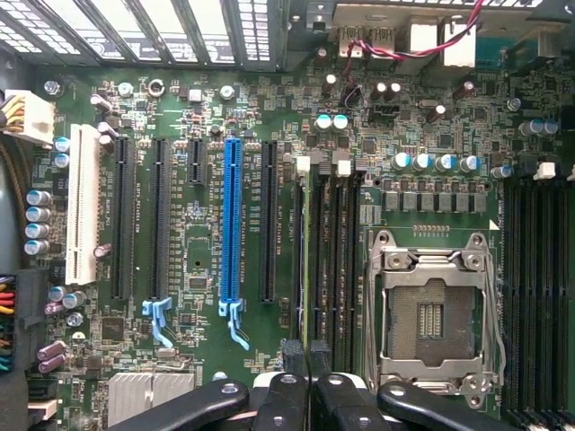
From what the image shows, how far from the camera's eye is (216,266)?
205 millimetres

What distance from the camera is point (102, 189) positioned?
0.665ft

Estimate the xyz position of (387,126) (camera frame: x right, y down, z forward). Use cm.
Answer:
(6.0, -5.6, 21.1)

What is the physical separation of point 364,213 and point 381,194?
0.01m

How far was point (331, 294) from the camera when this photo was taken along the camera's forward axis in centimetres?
20.4

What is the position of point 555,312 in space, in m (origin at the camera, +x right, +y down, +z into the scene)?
(0.162, 0.056, 0.211)

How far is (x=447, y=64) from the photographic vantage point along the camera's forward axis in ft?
0.60

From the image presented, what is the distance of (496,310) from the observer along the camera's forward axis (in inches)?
8.24

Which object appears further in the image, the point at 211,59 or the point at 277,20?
the point at 211,59

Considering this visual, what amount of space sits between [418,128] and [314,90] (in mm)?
67

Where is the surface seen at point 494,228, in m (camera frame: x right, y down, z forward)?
(0.125, 0.005, 0.212)

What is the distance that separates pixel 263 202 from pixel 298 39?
9.5 cm

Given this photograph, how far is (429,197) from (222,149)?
12.5 cm

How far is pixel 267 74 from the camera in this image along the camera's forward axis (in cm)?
20.9

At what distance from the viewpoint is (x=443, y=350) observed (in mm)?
206

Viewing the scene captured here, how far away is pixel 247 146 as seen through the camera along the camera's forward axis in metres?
0.21

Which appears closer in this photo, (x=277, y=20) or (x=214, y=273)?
(x=277, y=20)

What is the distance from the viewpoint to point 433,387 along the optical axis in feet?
0.67

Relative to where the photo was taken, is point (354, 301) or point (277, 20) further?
point (354, 301)

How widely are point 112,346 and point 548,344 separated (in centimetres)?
25.7

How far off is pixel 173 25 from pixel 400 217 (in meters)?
0.16
